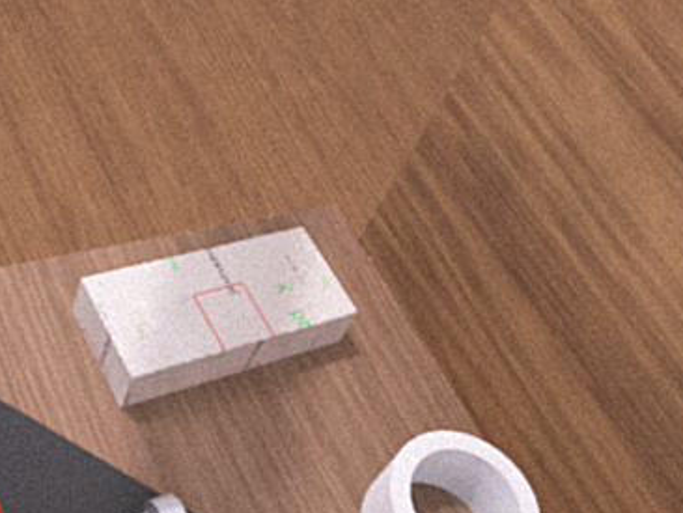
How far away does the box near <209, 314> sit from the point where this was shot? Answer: Roughly 678 mm
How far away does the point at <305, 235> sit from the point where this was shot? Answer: Roughly 755 mm
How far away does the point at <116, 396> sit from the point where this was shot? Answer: Roughly 651 mm
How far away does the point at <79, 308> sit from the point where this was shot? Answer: Roughly 672 mm
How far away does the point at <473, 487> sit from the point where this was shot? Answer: Roughly 693 mm
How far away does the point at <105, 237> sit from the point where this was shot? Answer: Roughly 1938 mm
